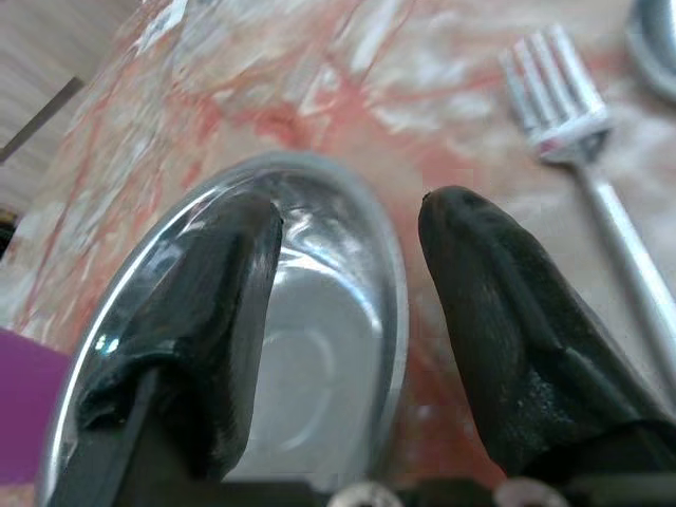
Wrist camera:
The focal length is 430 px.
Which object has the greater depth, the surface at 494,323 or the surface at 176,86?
surface at 176,86
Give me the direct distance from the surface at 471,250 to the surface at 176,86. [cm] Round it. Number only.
44
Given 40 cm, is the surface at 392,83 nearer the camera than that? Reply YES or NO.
YES
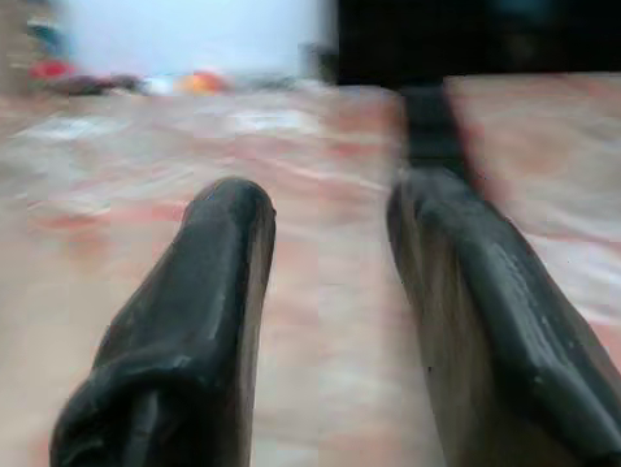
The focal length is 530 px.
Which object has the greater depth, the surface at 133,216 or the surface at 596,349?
surface at 133,216
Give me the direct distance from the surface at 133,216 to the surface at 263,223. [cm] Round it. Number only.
39
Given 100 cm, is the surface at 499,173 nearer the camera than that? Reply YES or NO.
YES
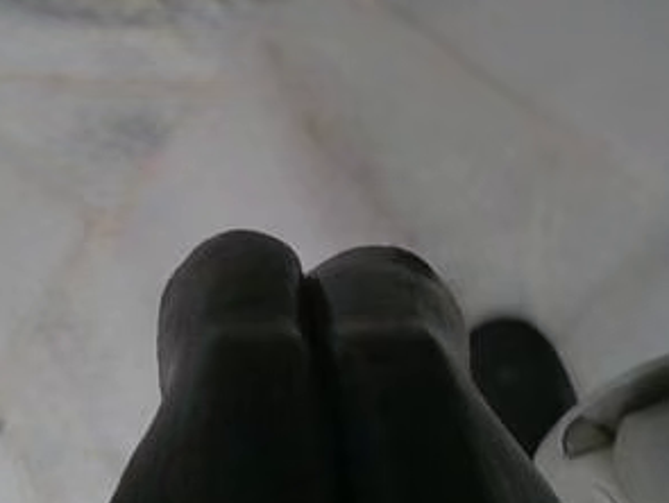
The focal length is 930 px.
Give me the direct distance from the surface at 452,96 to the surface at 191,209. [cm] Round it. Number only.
20
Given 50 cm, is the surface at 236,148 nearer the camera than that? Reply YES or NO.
NO
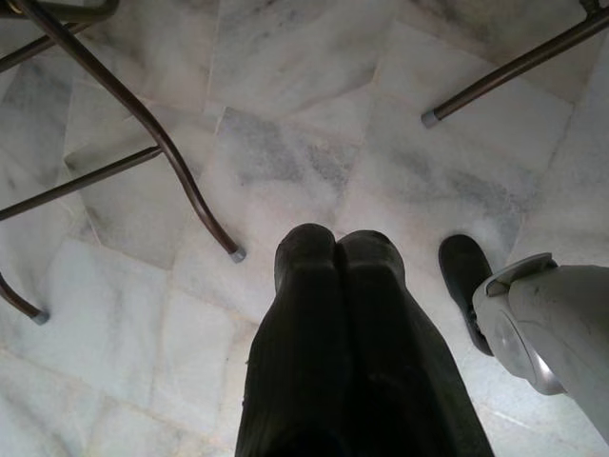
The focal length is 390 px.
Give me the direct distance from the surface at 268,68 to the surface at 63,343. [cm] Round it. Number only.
69
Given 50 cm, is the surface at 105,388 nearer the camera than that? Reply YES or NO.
NO
